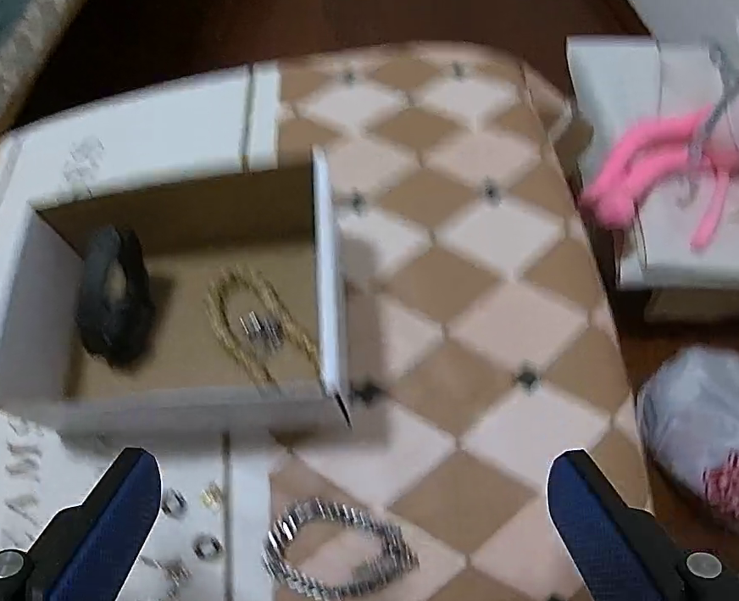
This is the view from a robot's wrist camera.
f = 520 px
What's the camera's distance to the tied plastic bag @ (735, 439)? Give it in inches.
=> approximately 19.9 inches
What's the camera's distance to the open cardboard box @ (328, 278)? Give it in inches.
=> approximately 8.6 inches
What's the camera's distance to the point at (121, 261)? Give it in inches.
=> approximately 10.2 inches
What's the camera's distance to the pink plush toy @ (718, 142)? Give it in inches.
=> approximately 23.0 inches
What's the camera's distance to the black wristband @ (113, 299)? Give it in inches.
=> approximately 10.3 inches
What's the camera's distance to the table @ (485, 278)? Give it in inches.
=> approximately 11.5 inches
